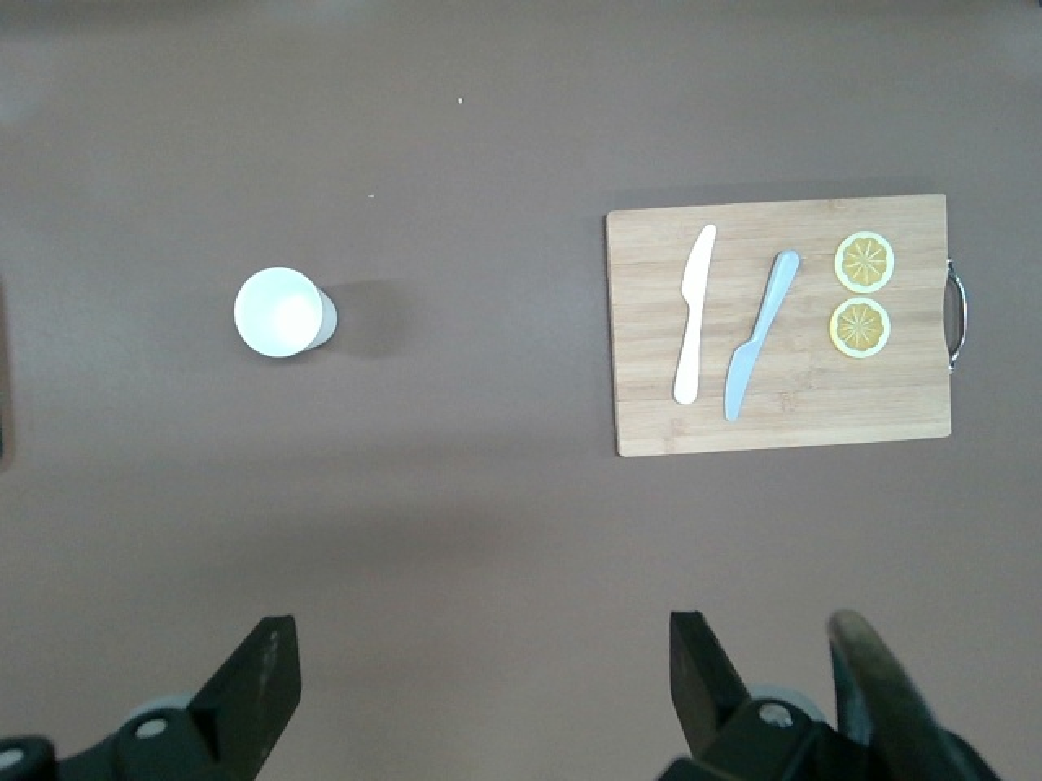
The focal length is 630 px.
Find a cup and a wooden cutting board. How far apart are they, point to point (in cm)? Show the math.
Cup: pixel (284, 313), depth ≈ 56.5 cm
Wooden cutting board: pixel (811, 394), depth ≈ 61.6 cm
Offset across the image ≈ 50.3 cm
Depth offset = 61.6 − 56.5 = 5.1 cm
Distance = √(offset across the image² + depth offset²) = √(50.3² + 5.1²) = 50.6 cm
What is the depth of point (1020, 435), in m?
0.627
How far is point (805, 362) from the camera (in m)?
0.613
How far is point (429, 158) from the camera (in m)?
0.613
